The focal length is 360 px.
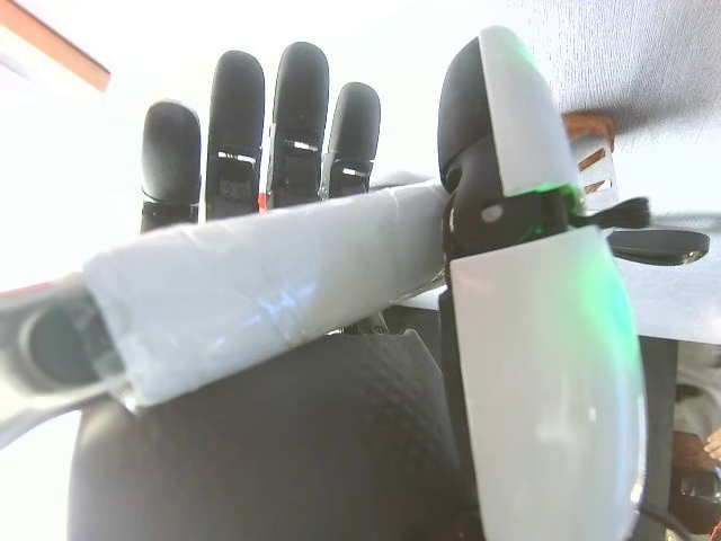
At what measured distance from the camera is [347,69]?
0.603ft

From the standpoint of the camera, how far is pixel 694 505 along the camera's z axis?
96.1cm

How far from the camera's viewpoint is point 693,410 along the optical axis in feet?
3.360

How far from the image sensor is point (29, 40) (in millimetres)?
180

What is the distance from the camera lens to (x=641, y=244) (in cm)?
25.3
